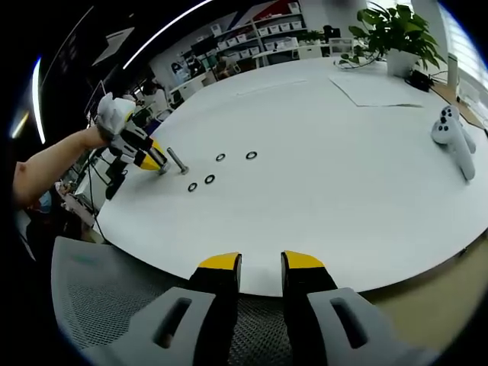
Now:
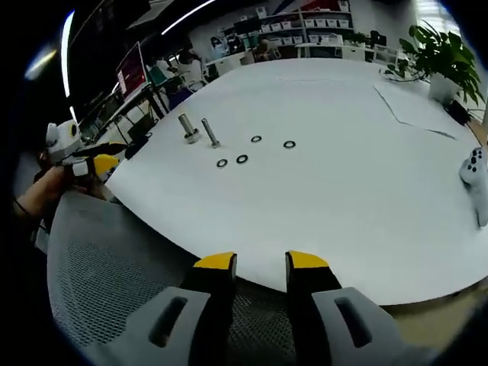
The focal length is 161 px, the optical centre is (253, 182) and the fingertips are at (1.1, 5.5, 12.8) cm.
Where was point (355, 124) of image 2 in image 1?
[315, 120]
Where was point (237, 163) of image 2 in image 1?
[205, 184]
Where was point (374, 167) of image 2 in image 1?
[340, 156]
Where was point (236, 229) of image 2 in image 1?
[218, 246]
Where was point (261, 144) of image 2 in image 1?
[226, 161]
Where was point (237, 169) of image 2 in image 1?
[208, 190]
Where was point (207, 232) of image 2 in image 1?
[192, 256]
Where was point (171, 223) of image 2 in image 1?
[159, 253]
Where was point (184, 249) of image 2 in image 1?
[177, 276]
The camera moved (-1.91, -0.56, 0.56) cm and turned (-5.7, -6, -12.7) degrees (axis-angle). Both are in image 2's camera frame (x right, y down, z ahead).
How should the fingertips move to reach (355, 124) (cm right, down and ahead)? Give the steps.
Same point in image 1: (315, 120)
Lens distortion: too large to triangulate
Depth by eye ~ 24.2 cm
Right of the camera ~ 19.2 cm
Down from the camera ~ -10.8 cm
Offset = (right, down, depth) - fingertips = (19.2, -10.8, 24.2) - (1.1, 5.5, 12.8) = (18.1, -16.3, 11.4) cm
If I closed now, would that point be between the fingertips? no
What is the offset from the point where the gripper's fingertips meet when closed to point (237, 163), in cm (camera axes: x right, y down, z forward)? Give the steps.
Same point in image 1: (205, 184)
Lens distortion: too large to triangulate
Depth by eye ~ 25.1 cm
Right of the camera = (x - centre x) * depth / focal length = (237 - 253) * 25.1 / 161 = -2.5 cm
Down from the camera = (y - centre y) * depth / focal length = (163 - 182) * 25.1 / 161 = -3.0 cm
Offset = (right, down, depth) - fingertips = (-2.5, -3.0, 25.1) - (1.1, 5.5, 12.8) = (-3.6, -8.5, 12.3) cm
If I closed now, would that point be between the fingertips? no
